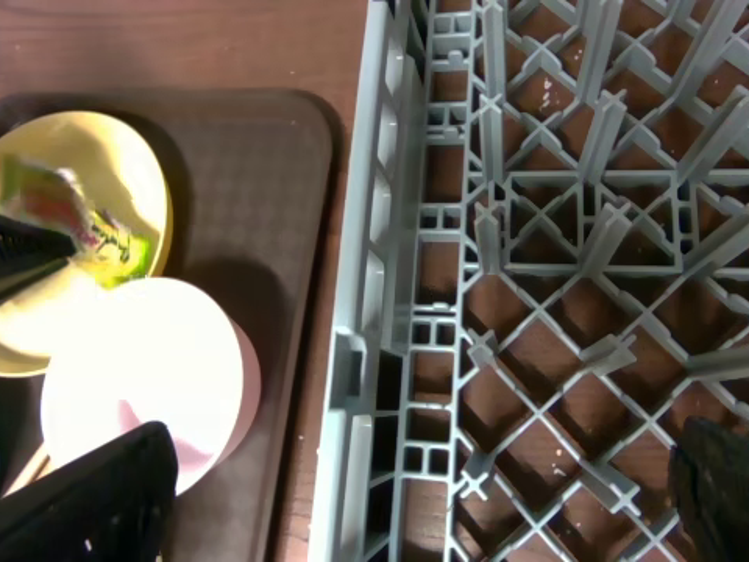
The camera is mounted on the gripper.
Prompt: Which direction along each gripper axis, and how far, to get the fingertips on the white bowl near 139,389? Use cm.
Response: Shift 17.3 cm left, 12.2 cm down and 18.3 cm forward.

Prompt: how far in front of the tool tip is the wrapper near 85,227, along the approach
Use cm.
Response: 25.5 cm more.

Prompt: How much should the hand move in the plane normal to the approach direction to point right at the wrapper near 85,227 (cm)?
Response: The alignment correction needed for the wrapper near 85,227 in gripper coordinates is 22.8 cm left and 4.0 cm down.

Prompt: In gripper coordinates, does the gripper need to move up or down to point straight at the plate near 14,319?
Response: For pointing at the plate near 14,319, the required vertical shift in the gripper's frame is down.

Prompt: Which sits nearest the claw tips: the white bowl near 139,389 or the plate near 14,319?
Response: That's the white bowl.

